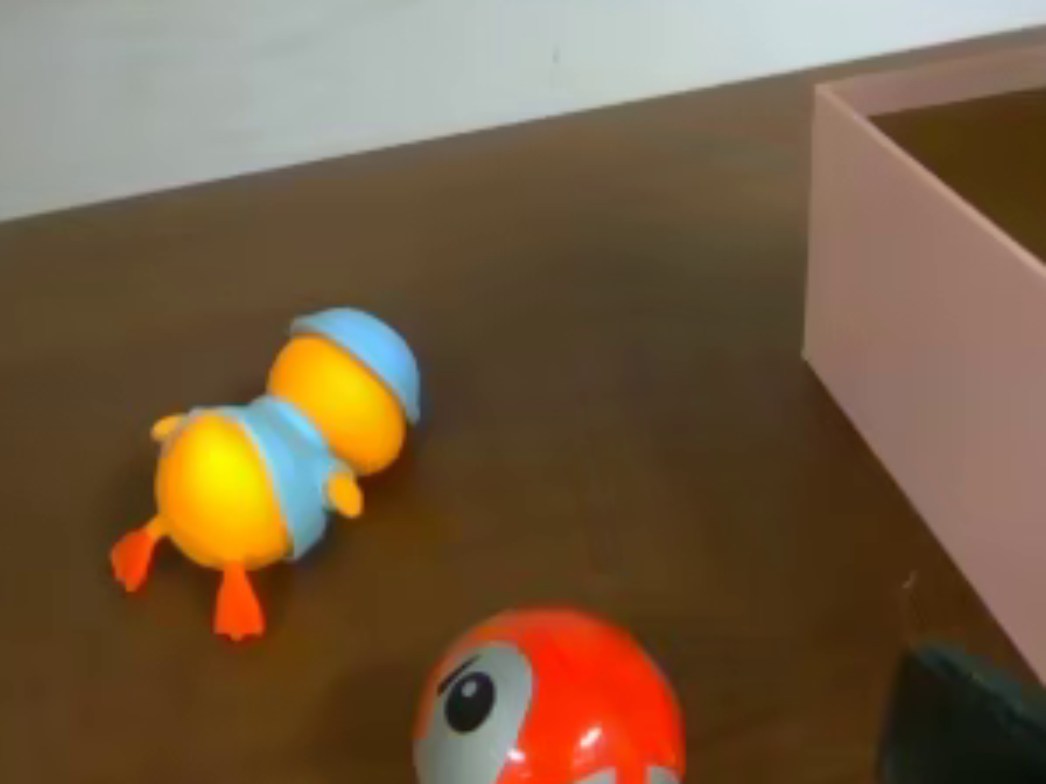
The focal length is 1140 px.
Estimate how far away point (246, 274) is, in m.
0.533
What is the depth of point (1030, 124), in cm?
34.1
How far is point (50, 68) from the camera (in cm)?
59.5
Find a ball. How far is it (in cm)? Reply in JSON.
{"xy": [547, 736], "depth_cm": 22.5}
